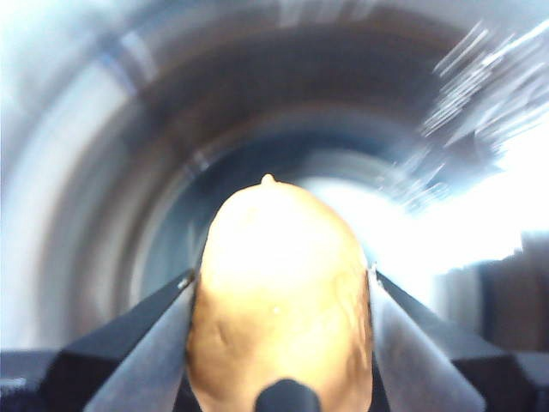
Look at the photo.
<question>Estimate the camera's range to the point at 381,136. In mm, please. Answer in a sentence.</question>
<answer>From the lens, the point at 381,136 is about 190 mm away.</answer>
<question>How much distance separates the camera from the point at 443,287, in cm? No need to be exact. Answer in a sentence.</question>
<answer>The point at 443,287 lies at roughly 20 cm from the camera.</answer>
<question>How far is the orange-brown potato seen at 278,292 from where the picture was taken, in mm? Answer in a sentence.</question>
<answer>The estimated depth of the orange-brown potato seen at 278,292 from the camera is 105 mm.</answer>
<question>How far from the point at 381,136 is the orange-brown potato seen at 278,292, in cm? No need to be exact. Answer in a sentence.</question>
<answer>distance from the orange-brown potato seen at 278,292 to the point at 381,136 is roughly 11 cm</answer>
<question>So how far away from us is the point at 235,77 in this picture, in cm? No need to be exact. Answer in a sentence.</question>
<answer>Measured from the camera, the point at 235,77 is 17 cm away.</answer>
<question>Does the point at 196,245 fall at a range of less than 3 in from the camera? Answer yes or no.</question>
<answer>no</answer>
